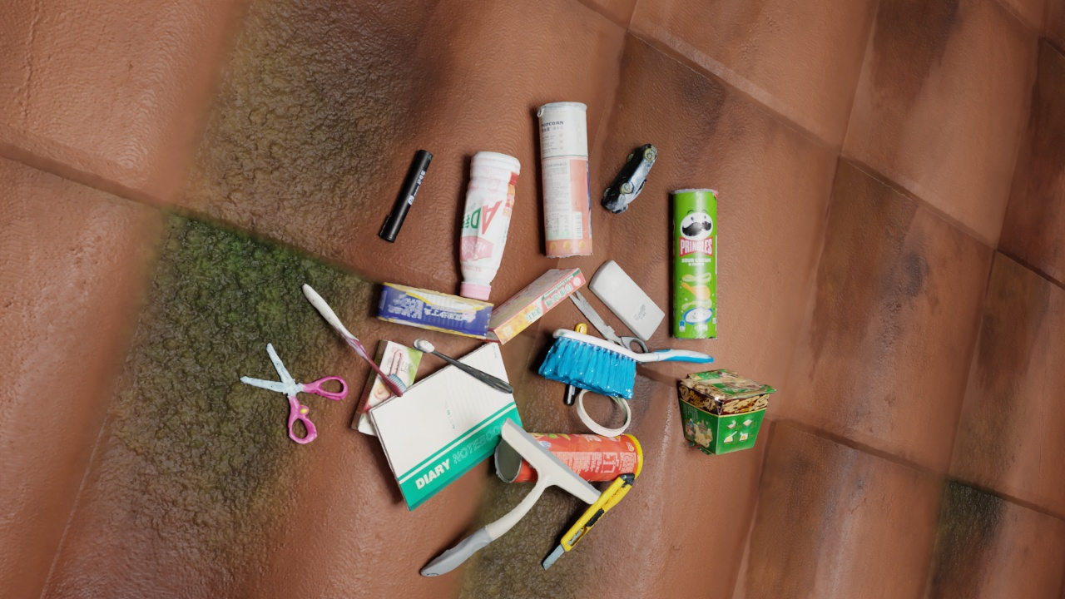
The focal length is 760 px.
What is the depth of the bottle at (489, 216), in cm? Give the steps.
Opposite edges: (498, 152), (472, 298)
Real size parallel to the image plane ~ 20.2 cm
Apparent size = sqrt((498 - 472)**2 + (298 - 152)**2) = 148 px
Distance from the camera = focal length * real size / apparent size = 760 * 20.2 / 148 = 103.7 cm
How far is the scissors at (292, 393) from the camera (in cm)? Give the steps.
Opposite edges: (239, 378), (317, 435)
Real size parallel to the image plane ~ 12.0 cm
Apparent size = sqrt((317 - 239)**2 + (435 - 378)**2) = 97 px
Distance from the camera = focal length * real size / apparent size = 760 * 12.0 / 97 = 94.0 cm
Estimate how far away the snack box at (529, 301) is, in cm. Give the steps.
Opposite edges: (486, 337), (579, 269)
Real size parallel to the image plane ~ 16.1 cm
Apparent size = sqrt((579 - 486)**2 + (337 - 269)**2) = 115 px
Distance from the camera = focal length * real size / apparent size = 760 * 16.1 / 115 = 106.4 cm
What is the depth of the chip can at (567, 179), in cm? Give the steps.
Opposite edges: (561, 102), (570, 256)
Real size parallel to the image plane ~ 22.1 cm
Apparent size = sqrt((570 - 561)**2 + (256 - 102)**2) = 154 px
Distance from the camera = focal length * real size / apparent size = 760 * 22.1 / 154 = 109.1 cm
